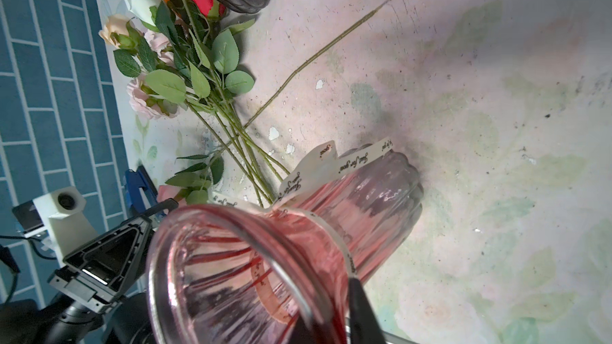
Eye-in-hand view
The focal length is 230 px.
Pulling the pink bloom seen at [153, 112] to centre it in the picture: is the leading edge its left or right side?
right
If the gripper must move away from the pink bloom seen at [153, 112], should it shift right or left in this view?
right
